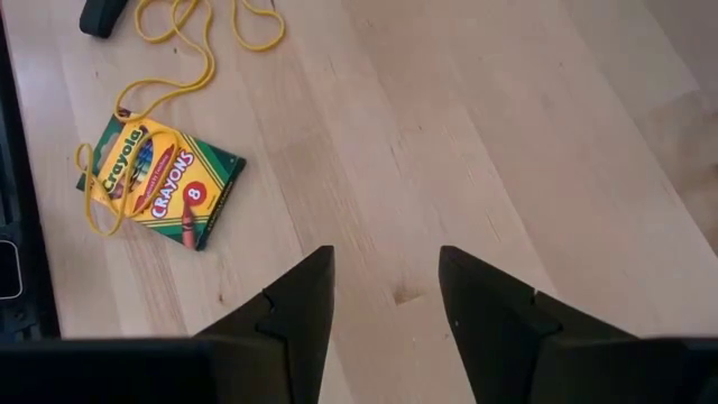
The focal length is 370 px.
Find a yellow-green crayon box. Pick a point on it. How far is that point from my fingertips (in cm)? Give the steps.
Where the fingertips would meet: pixel (392, 262), depth ≈ 10.9 cm
Yellow-green crayon box: pixel (181, 213), depth ≈ 25.3 cm
Ahead = object depth − fingertip depth = 25.3 − 10.9 = 14.4 cm
Right of the fingertips ≈ -13.3 cm
Down from the fingertips ≈ -0.9 cm
Straight-line distance = √(ahead² + right² + down²) = √(14.4² + (-13.3)² + (-0.9)²) = 19.6 cm
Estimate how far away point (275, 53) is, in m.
0.279
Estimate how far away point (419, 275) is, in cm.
23.5
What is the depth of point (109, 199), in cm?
26.2
